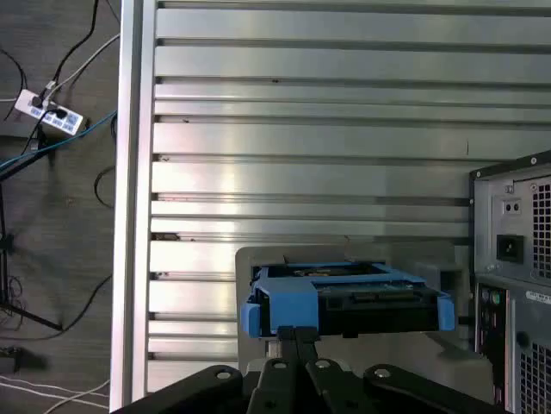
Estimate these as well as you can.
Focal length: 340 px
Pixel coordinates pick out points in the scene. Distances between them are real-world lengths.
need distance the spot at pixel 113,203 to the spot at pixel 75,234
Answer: approx 17.0 centimeters
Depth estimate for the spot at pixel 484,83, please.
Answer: The depth is 35.3 centimeters.
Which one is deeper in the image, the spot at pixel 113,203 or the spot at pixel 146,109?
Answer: I think the spot at pixel 113,203.
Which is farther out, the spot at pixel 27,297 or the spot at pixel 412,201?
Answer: I think the spot at pixel 27,297.
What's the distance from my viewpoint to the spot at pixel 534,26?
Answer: The spot at pixel 534,26 sits about 35.5 centimeters away.
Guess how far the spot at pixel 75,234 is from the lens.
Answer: Its depth is about 118.0 centimeters.
